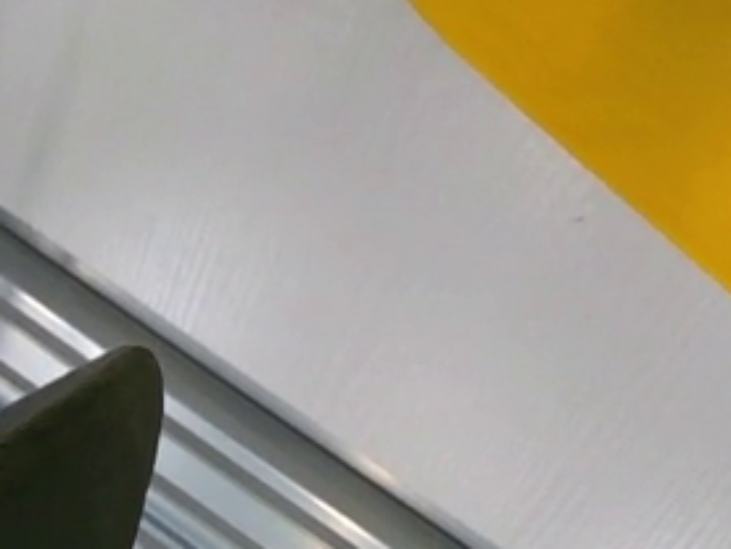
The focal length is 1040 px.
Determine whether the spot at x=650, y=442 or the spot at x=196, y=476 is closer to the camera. spot at x=650, y=442
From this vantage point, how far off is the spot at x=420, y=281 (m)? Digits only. 0.332
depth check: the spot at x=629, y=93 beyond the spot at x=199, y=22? no
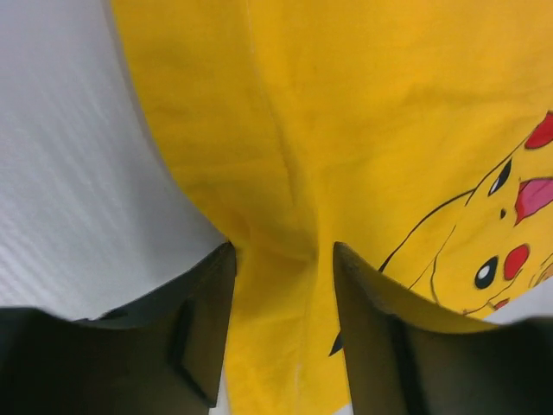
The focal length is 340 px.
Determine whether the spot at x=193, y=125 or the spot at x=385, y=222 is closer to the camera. spot at x=193, y=125
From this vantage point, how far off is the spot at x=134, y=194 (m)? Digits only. 0.118
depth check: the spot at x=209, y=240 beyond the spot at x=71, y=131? yes
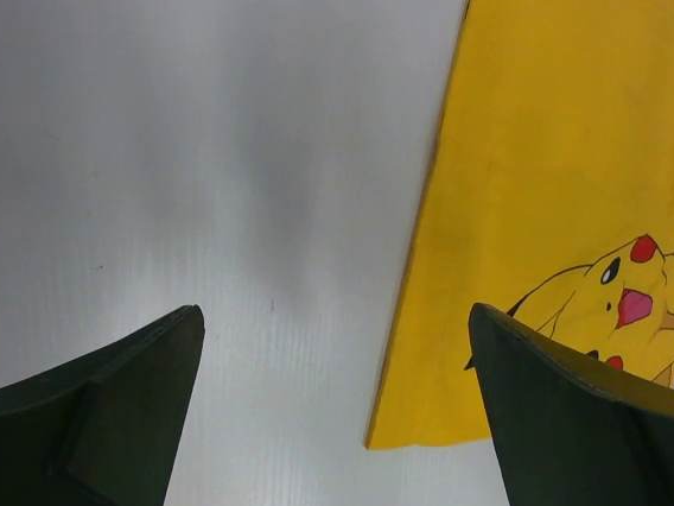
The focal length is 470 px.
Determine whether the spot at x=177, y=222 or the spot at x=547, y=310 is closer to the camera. spot at x=177, y=222
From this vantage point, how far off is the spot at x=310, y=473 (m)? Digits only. 0.280
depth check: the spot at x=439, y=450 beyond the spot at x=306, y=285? yes
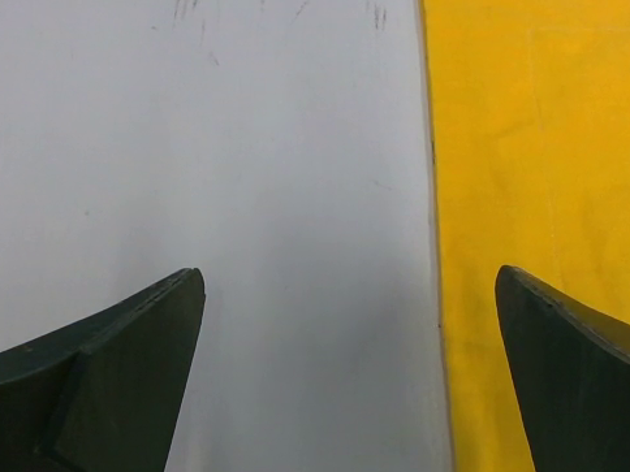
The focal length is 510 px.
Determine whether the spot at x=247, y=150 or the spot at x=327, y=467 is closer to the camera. spot at x=327, y=467
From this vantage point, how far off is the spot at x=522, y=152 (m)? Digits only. 0.204
